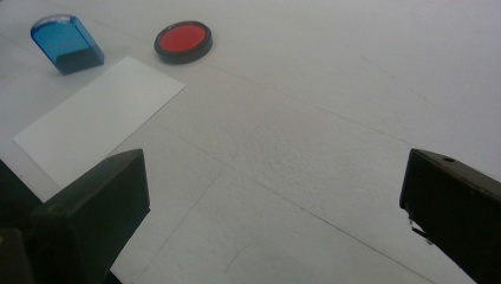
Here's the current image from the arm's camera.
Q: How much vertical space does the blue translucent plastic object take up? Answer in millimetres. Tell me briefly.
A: The blue translucent plastic object rises 58 mm from the table.
